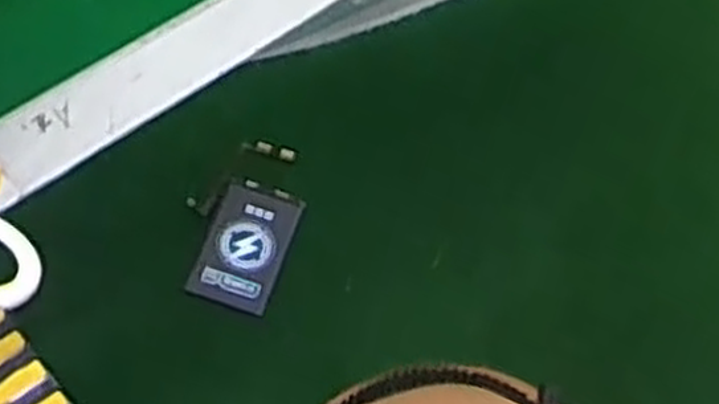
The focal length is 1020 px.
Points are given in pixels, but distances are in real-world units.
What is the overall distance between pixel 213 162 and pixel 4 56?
0.403 ft

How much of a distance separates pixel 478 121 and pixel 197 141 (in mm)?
146

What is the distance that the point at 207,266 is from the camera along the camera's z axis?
0.471 meters

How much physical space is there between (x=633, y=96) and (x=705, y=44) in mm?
59

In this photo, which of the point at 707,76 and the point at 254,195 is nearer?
the point at 254,195

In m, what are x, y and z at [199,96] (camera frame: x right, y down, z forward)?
(-0.082, -0.054, 0.519)

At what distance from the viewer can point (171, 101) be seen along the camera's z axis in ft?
1.692

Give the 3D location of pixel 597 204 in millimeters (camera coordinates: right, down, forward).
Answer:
(119, 1, 517)

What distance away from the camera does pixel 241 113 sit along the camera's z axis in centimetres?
51.8

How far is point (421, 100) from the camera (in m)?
0.539

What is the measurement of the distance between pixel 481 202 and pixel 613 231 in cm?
6.7

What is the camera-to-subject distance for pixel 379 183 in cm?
51.2

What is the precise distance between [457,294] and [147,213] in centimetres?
15.1

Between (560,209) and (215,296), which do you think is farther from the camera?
(560,209)

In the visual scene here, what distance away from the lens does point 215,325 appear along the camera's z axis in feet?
1.506

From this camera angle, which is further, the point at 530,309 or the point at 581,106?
the point at 581,106

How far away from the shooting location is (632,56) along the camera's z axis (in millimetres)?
560

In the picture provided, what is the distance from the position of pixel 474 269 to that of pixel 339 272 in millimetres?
66

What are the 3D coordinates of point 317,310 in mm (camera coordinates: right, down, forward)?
(-19, 50, 468)

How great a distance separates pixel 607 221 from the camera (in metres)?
0.514

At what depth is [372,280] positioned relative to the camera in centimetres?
48.0
